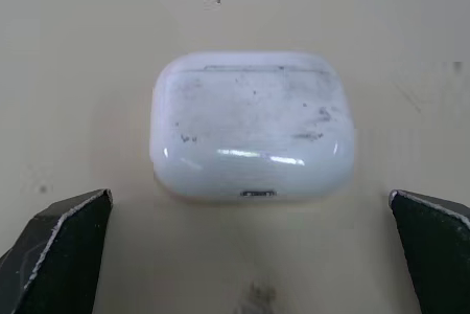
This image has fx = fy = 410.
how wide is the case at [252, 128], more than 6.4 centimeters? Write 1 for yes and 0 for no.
0
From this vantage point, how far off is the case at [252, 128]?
96 millimeters.
